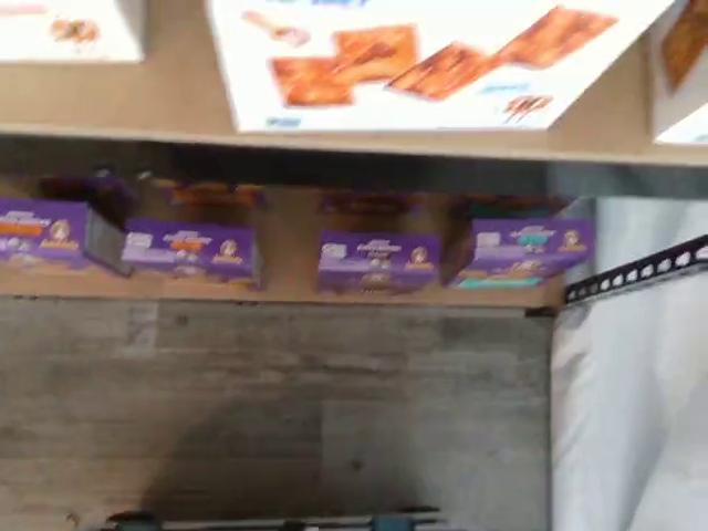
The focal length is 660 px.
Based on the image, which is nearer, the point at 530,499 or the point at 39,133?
the point at 39,133

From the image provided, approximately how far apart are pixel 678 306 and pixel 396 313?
1.332 ft

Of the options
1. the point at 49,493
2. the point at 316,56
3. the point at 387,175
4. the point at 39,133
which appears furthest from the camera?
the point at 49,493

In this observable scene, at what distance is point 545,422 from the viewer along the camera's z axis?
102.2cm

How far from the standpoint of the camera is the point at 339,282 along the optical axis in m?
0.837

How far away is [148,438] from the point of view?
0.978 metres

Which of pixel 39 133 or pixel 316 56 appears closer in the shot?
pixel 316 56

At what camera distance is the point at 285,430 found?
99.3 cm

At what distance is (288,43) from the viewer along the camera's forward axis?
223 millimetres

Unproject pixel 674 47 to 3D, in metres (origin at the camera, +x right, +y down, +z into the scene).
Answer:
(0.138, -0.102, 0.297)

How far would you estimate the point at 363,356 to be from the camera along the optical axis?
101.8 centimetres

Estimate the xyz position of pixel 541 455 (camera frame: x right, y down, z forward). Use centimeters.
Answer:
(26.9, 26.8, 101.3)

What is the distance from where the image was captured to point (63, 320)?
39.11 inches

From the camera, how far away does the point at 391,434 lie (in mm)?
1004

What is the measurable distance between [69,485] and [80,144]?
0.791m

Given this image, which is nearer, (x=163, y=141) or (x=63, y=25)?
(x=63, y=25)

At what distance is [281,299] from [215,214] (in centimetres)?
15.5

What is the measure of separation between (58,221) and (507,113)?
1.958 feet

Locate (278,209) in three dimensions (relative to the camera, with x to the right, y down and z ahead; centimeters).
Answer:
(-12.3, -9.8, 96.1)

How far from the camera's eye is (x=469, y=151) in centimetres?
31.0

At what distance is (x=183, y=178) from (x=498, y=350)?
0.764m

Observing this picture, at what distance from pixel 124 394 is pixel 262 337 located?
0.706ft

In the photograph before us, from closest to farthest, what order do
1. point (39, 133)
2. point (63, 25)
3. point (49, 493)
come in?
point (63, 25) < point (39, 133) < point (49, 493)
